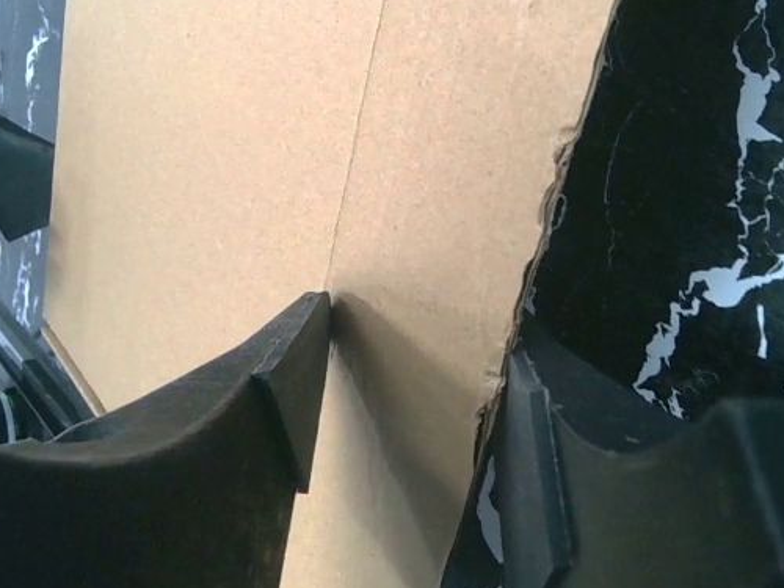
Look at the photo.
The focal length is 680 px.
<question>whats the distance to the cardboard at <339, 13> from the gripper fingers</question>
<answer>Roughly 6.4 centimeters.</answer>
